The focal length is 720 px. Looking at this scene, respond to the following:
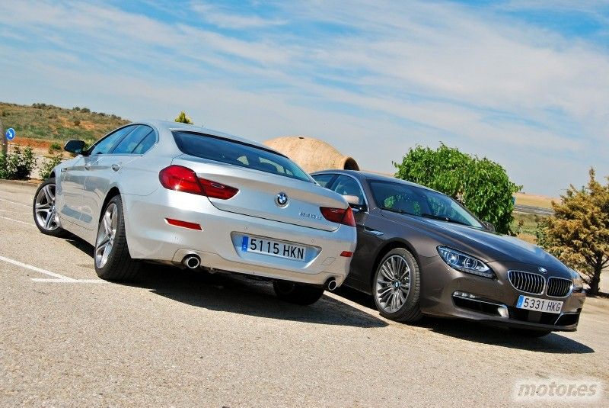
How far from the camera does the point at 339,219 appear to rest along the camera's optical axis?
639 centimetres

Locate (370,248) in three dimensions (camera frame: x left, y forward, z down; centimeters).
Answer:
(-72, 791, 48)

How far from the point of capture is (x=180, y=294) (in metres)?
6.50

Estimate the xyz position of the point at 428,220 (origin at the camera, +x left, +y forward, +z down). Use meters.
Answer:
(-1.38, 8.01, 0.18)

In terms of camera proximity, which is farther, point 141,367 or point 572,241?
point 572,241

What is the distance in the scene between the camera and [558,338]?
27.1 ft

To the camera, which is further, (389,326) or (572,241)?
(572,241)

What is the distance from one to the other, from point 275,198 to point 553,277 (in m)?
2.99

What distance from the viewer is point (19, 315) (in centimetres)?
478

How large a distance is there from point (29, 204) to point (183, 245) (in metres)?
8.87

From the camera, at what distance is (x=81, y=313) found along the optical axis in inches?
202

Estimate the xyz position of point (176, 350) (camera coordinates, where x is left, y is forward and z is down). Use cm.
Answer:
(81, 457, 93)

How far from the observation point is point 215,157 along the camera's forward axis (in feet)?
20.7

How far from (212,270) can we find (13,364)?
2.24 metres

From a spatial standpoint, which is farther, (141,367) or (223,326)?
(223,326)

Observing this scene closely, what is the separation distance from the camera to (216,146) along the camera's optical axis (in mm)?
6566

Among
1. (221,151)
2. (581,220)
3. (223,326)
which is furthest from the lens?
(581,220)

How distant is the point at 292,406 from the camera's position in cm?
387

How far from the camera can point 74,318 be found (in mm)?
4949

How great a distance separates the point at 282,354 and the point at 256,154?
2.38m

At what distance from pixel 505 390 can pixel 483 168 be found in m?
13.0

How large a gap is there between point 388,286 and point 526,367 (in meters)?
1.84

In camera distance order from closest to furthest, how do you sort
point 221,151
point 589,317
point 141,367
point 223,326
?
point 141,367
point 223,326
point 221,151
point 589,317
